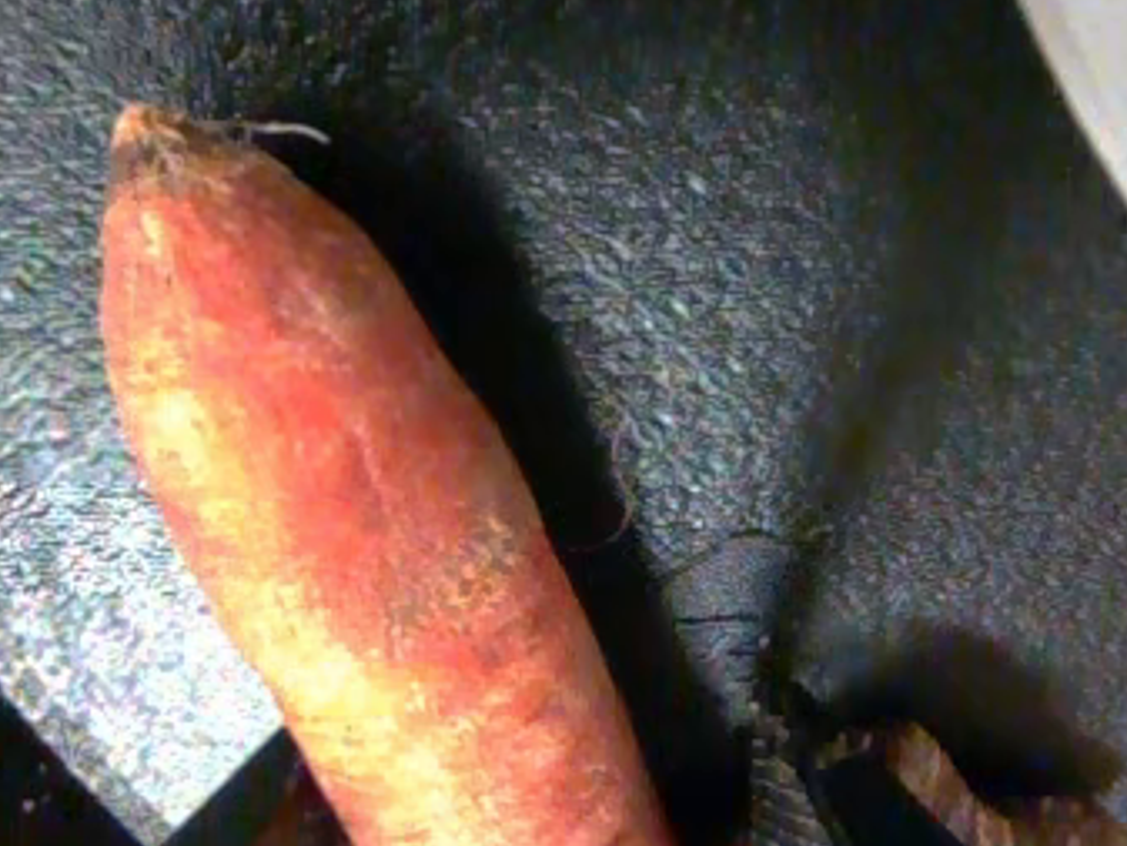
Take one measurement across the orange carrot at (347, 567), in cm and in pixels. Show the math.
True size: about 2.2 cm
Opposite edges: (227, 627), (520, 481)
Size in pixels = sqrt((520 - 227)^2 + (627 - 481)^2) = 327 px
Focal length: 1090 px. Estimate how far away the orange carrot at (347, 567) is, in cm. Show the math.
Distance from the camera = focal length * true size / size in pixels = 1090 * 2.2 / 327 = 7.3 cm
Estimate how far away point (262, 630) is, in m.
0.07
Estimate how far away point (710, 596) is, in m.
0.10
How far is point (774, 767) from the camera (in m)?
0.09
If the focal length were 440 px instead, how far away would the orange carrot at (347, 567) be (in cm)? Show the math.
Distance from the camera = focal length * true size / size in pixels = 440 * 2.2 / 327 = 3.0 cm
